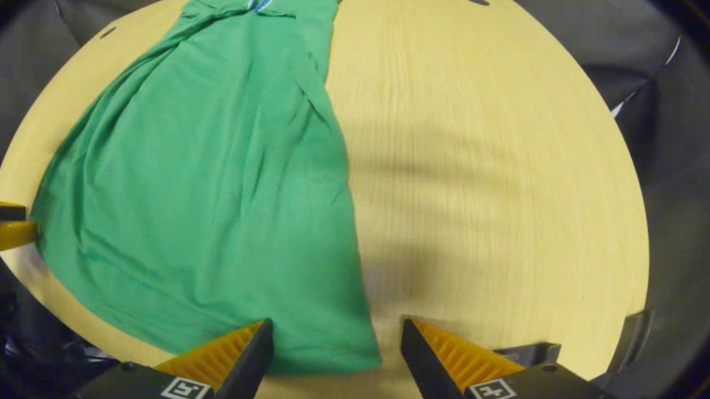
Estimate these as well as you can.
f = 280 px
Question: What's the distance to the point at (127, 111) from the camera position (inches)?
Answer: 6.9 inches.

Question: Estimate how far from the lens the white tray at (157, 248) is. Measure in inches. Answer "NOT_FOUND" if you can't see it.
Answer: NOT_FOUND

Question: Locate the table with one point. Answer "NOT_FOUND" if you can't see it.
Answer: (496, 155)

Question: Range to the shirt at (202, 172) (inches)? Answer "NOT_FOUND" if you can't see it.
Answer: 6.3 inches.

